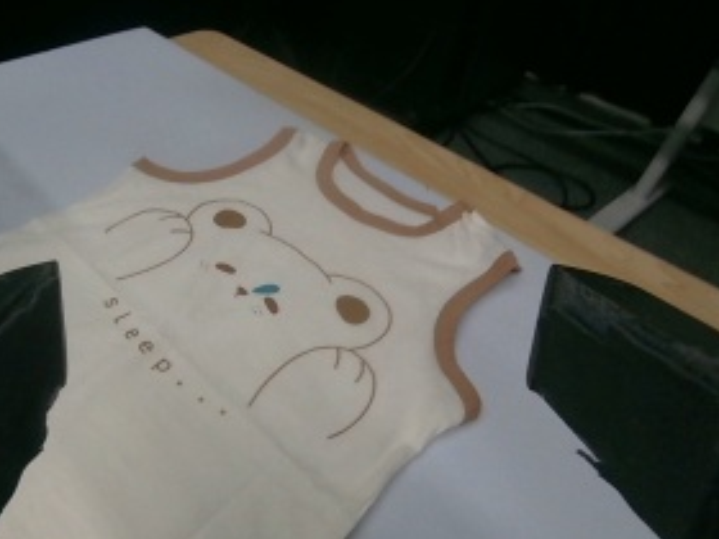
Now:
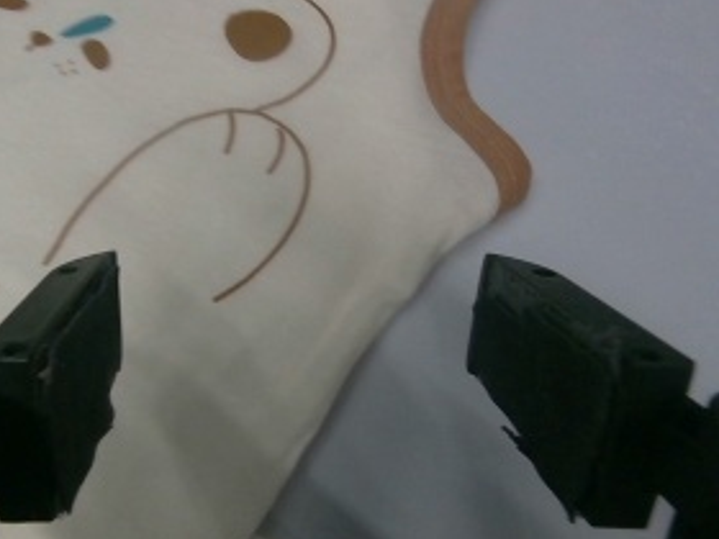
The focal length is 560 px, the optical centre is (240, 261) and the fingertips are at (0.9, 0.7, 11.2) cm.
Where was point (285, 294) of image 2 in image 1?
[361, 440]
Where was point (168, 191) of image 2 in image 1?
[306, 382]
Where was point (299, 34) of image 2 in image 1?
[373, 313]
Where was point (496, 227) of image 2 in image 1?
[462, 428]
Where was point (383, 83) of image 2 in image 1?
[414, 347]
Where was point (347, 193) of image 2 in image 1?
[393, 398]
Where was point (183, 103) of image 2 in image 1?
[314, 339]
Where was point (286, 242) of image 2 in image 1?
[363, 416]
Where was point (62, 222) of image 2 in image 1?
[256, 387]
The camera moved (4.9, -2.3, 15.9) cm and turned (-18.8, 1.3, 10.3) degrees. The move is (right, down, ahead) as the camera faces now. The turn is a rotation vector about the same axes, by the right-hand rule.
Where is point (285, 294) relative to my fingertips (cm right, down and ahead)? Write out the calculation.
Same point in image 1: (361, 440)
Lens distortion: small
Without the rotation = (361, 440) rotated by (18.8, -1.3, -10.3) degrees = (356, 229)
Parallax in x = 356 - 285 = 71 px
Pixels from centre = 356 - 240 = 116 px
Depth = (focal length * move right - pixels from centre * move ahead) / parallax = (560 * 4.9 - 116 * 15.9) / 71 = (2744 - 1844.4) / 71 = 899.6 / 71 = 12.7 cm
Right of the camera = (x - centre x) * depth / focal length = (285 - 240) * 12.7 / 560 = 1.0 cm
Down from the camera = (y - centre y) * depth / focal length = (294 - 261) * 12.7 / 560 = 0.7 cm
Offset = (right, down, depth) - fingertips = (1.0, 0.7, 12.7) - (0.9, 0.7, 11.2) = (0.1, 0.0, 1.5) cm
Between the fingers? maybe
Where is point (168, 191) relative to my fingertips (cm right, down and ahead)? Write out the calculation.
Same point in image 1: (306, 382)
Lens distortion: small
Without the rotation = (306, 382) rotated by (18.8, -1.3, -10.3) degrees = (296, 185)
Parallax in x = 296 - 168 = 128 px
Pixels from centre = 296 - 240 = 56 px
Depth = (focal length * move right - pixels from centre * move ahead) / parallax = (560 * 4.9 - 56 * 15.9) / 128 = (2744 - 890.4) / 128 = 1853.6 / 128 = 14.5 cm
Right of the camera = (x - centre x) * depth / focal length = (168 - 240) * 14.5 / 560 = -1.9 cm
Down from the camera = (y - centre y) * depth / focal length = (191 - 261) * 14.5 / 560 = -1.8 cm
Offset = (right, down, depth) - fingertips = (-1.9, -1.8, 14.5) - (0.9, 0.7, 11.2) = (-2.8, -2.5, 3.3) cm
Between the fingers? no
